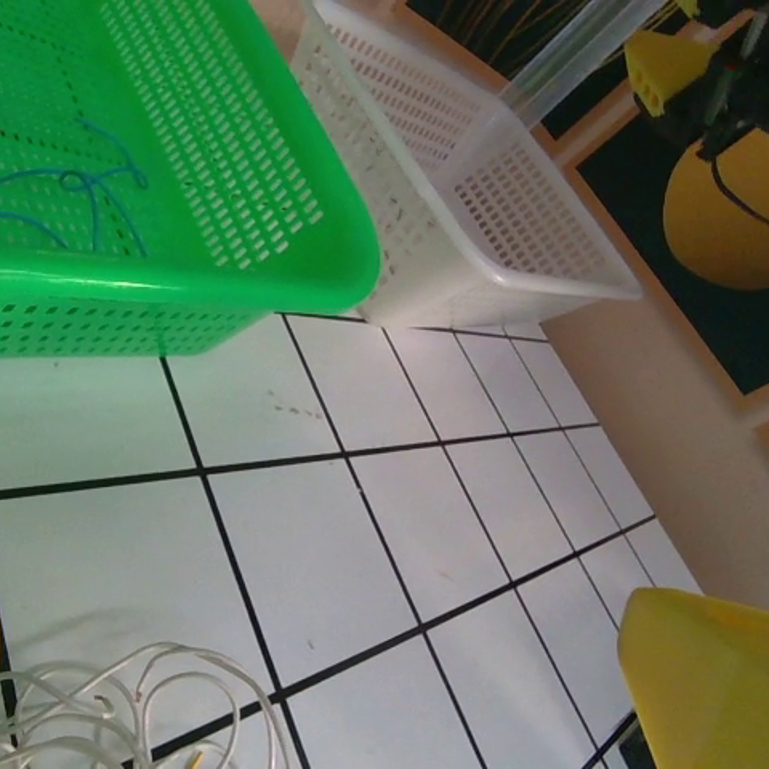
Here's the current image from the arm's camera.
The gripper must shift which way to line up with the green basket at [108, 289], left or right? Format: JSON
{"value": "left"}
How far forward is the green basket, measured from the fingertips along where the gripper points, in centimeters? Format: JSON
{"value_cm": 10.7}
